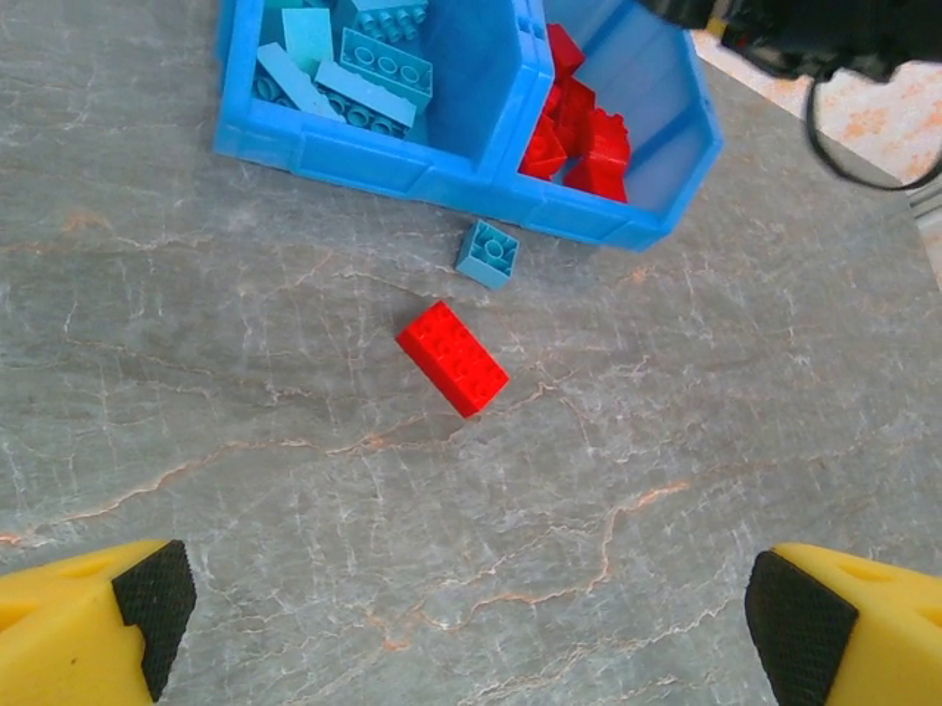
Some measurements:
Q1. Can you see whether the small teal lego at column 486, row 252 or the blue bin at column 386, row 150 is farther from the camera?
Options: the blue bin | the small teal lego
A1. the small teal lego

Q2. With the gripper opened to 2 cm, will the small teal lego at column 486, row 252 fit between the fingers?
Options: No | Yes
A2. No

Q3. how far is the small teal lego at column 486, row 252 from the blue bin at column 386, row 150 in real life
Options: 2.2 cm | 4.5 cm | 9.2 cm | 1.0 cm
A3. 9.2 cm

